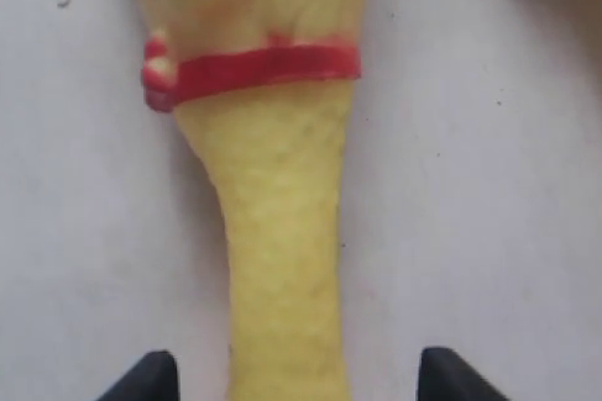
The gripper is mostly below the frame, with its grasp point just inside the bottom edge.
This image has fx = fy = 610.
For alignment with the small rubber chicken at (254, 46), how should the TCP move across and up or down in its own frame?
left by 0.8 centimeters / up by 6.4 centimeters

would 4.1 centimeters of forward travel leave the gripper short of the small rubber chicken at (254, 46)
no

